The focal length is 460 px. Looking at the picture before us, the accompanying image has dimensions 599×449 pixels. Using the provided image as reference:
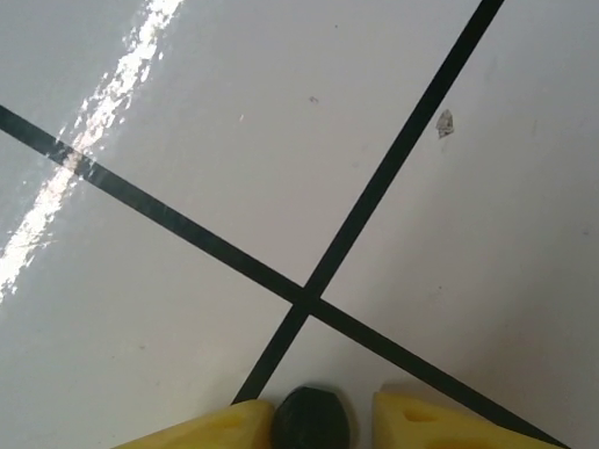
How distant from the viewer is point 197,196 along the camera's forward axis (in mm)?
91

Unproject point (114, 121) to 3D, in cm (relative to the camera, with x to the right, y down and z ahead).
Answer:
(-3.5, -2.0, 8.9)

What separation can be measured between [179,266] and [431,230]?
0.168 feet

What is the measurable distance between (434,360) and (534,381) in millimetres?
23

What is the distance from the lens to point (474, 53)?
9.2 cm

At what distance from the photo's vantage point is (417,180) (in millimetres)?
93

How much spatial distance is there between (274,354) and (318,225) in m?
0.028

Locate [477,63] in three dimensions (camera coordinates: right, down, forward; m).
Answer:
(0.036, -0.032, 0.093)

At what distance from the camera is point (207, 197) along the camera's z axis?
9.1cm

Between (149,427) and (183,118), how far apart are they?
2.44 inches

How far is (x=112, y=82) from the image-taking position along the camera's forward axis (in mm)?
89

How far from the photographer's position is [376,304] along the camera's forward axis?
0.304ft

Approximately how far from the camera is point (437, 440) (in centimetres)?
6.7

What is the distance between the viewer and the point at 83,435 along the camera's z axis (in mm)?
90

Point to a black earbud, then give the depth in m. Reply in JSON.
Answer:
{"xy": [309, 429], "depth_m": 0.085}
